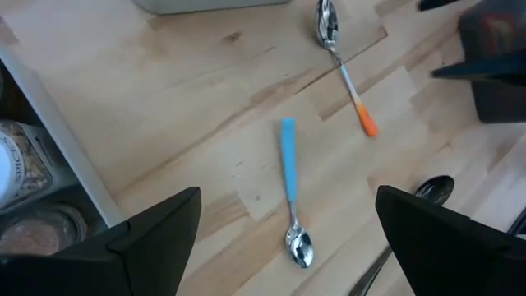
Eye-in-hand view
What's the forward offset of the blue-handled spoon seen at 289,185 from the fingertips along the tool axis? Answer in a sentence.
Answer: It's 15.7 centimetres.
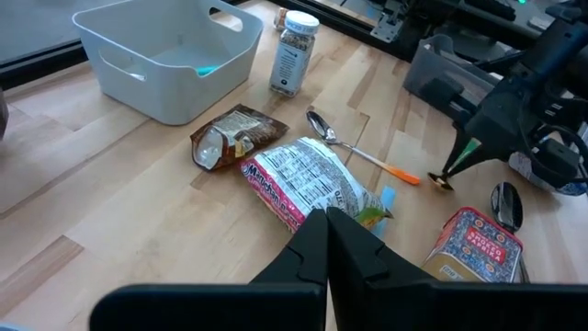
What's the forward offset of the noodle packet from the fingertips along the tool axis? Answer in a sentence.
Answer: It's 14.8 centimetres.
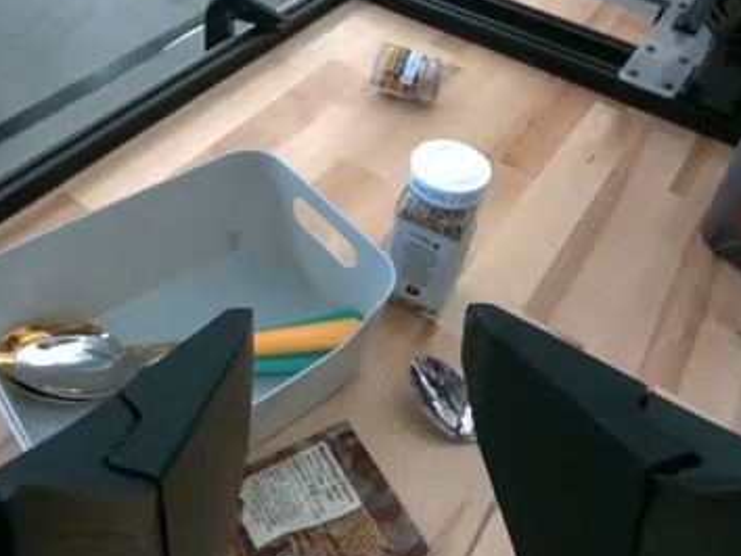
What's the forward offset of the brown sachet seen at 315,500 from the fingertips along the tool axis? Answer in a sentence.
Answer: It's 17.3 centimetres.
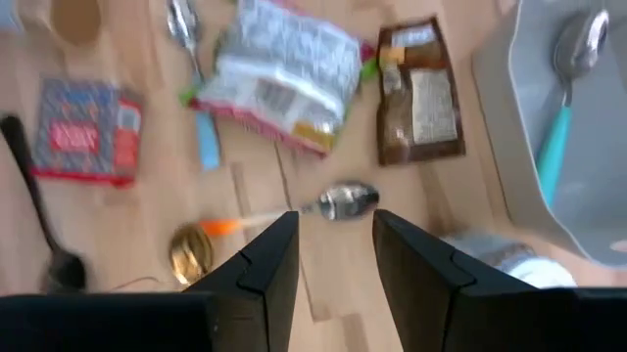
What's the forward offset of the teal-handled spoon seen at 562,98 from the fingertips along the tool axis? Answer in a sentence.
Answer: It's 19.2 centimetres.
